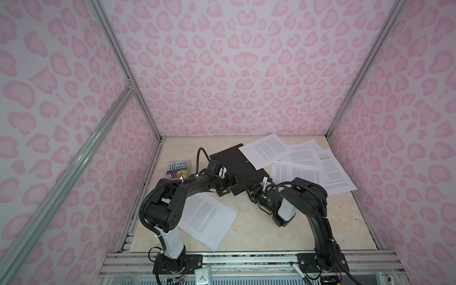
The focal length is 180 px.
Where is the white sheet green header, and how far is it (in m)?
(335, 175), 1.030 m
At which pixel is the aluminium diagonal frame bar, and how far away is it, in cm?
(70, 168), 59.5 cm
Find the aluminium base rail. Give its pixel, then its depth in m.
(126, 266), 0.761 m
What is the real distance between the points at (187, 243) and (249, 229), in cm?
29.5
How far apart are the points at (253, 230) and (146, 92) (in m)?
0.934
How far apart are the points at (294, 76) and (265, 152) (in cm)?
46.6
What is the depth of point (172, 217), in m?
0.491
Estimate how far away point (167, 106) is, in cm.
108.5
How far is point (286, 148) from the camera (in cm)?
116.3
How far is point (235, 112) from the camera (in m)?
1.125
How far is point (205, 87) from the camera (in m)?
0.996
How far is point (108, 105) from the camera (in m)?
0.802
